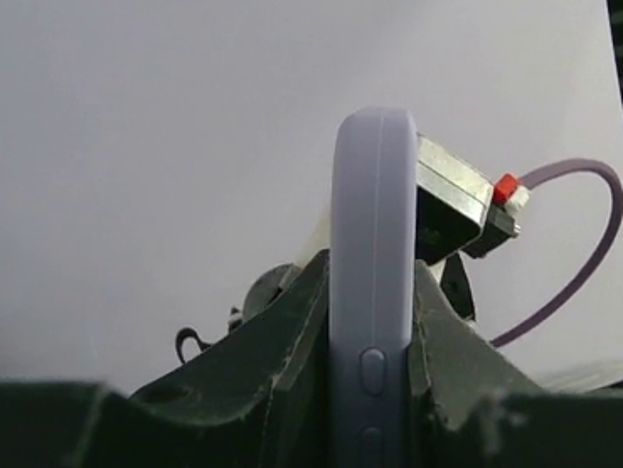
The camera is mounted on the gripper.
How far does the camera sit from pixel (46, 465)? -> That's 3.5 cm.
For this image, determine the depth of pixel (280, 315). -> Approximately 10.7 cm.
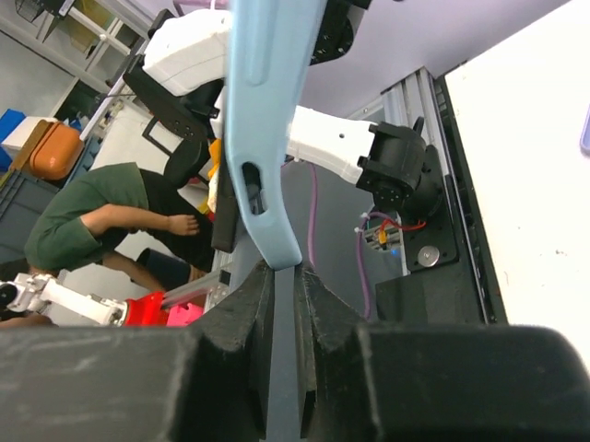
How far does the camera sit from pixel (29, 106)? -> That's 243.3 cm.
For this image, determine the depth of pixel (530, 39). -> Approximately 51.7 cm.
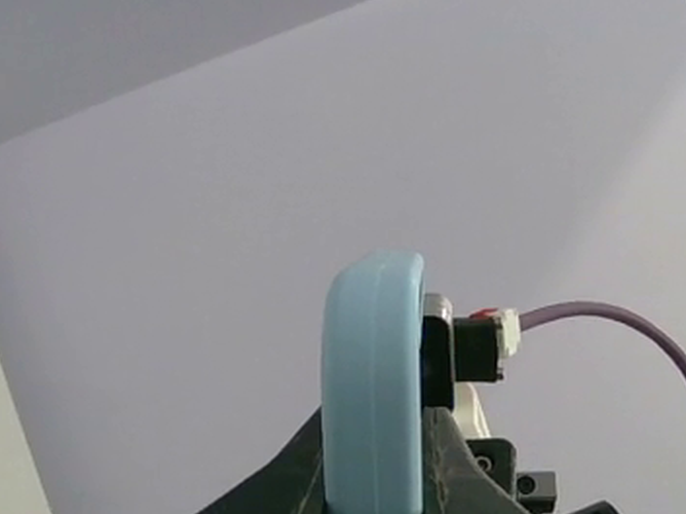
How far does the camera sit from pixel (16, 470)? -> That's 78.7 cm.
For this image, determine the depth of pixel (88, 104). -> Approximately 97.6 cm.
